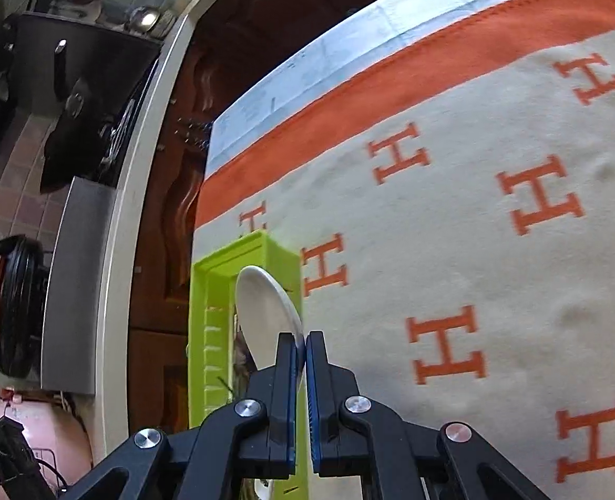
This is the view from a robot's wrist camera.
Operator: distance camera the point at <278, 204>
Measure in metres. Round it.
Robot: 0.33 m
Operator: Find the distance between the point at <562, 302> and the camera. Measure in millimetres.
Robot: 138 mm
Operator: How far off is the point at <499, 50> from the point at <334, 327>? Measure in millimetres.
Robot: 267 mm
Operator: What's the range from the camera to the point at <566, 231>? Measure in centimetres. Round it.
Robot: 14 cm
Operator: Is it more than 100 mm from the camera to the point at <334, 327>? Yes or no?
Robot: Yes
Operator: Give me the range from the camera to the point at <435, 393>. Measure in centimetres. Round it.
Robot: 18 cm
